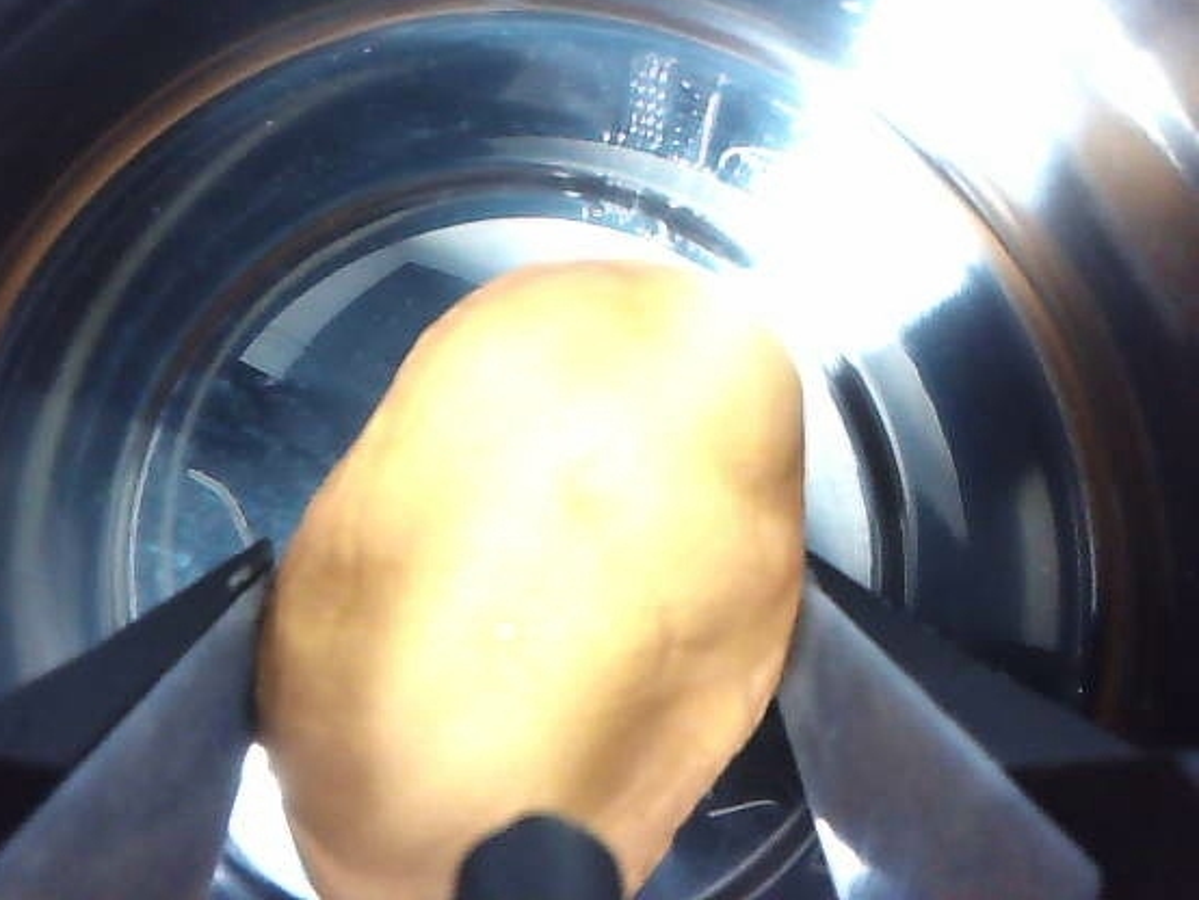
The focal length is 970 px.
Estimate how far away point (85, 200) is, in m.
0.145
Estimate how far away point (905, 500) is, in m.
0.161
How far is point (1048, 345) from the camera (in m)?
0.134
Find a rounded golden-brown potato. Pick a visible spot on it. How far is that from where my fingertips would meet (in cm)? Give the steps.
Where the fingertips would meet: pixel (522, 565), depth ≈ 13.4 cm
Rounded golden-brown potato: pixel (542, 598), depth ≈ 9.1 cm
Forward = object depth − fingertip depth = 9.1 − 13.4 = -4.3 cm
Right of the fingertips ≈ 0.2 cm
Down from the fingertips ≈ -0.5 cm
Total distance = √(forward² + right² + down²) = √((-4.3)² + 0.2² + (-0.5)²) = 4.3 cm
